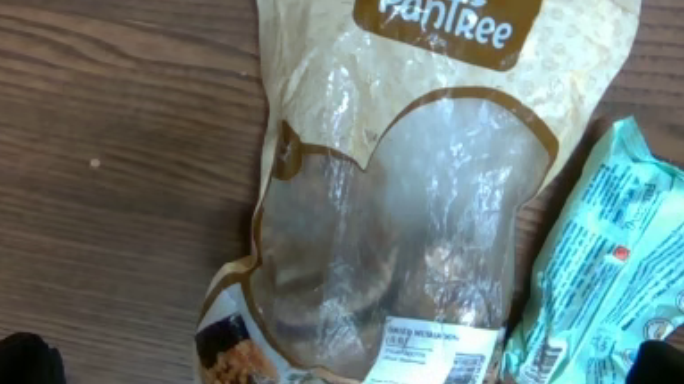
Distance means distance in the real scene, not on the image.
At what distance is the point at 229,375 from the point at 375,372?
5.9 cm

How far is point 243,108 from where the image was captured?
0.25 m

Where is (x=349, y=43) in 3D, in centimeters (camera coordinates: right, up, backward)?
(0.3, 5.4, -20.9)

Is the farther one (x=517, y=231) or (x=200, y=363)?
(x=517, y=231)

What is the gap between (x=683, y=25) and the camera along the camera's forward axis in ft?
0.80

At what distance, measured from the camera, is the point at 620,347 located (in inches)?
9.58

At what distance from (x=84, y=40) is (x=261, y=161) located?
0.09 metres

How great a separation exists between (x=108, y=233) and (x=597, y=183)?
208mm

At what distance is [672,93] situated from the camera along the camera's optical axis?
249mm

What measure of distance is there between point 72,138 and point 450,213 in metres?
0.16

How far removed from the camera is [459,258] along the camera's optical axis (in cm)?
23.4

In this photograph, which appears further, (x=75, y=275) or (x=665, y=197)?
(x=75, y=275)

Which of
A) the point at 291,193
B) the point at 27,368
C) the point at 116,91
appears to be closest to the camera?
the point at 27,368

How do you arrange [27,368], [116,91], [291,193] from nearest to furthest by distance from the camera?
1. [27,368]
2. [291,193]
3. [116,91]

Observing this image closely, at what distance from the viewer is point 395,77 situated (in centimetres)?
21.6

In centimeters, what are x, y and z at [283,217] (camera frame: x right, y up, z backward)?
(-2.3, -0.9, -22.6)

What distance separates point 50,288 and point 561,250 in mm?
223

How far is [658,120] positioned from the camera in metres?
0.25

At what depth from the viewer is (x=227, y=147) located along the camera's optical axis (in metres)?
0.25

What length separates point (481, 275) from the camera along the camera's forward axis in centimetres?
23.6

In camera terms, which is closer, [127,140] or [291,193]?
[291,193]

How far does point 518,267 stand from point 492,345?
40mm

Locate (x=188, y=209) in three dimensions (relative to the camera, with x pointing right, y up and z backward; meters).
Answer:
(-0.068, -0.008, -0.256)
